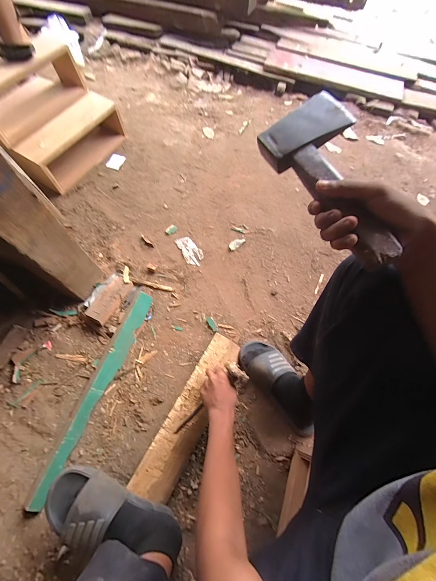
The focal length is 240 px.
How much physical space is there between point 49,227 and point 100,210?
45.3 cm

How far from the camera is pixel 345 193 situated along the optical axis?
0.258 m

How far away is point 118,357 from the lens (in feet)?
2.301

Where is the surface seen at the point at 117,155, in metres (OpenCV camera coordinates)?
(-0.435, -0.585, 1.057)

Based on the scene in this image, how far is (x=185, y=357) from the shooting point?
71.6cm

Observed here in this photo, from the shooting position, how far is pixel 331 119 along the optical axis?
12.35 inches

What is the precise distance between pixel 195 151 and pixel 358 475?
47.29 inches

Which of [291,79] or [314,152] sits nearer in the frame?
[314,152]

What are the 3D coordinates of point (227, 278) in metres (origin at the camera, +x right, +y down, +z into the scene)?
(0.031, -0.043, 0.836)

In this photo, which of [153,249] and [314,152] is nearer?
[314,152]

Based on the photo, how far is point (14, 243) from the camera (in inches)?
19.66

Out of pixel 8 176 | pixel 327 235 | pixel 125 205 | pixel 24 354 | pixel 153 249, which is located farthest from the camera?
pixel 125 205

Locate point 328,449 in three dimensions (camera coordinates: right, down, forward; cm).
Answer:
(16.9, 24.5, 37.6)

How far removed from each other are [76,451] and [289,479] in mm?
527

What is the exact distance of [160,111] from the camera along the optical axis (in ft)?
3.980

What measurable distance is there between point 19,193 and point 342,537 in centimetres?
73.9

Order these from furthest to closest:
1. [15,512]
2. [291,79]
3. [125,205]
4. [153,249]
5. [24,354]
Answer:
[291,79], [125,205], [153,249], [24,354], [15,512]

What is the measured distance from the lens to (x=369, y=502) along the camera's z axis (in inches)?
11.06

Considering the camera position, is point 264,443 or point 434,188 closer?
point 264,443

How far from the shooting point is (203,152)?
110.0 cm

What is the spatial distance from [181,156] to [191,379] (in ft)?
3.060

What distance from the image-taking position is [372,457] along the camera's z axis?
354 millimetres

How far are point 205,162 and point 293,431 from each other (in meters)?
1.058
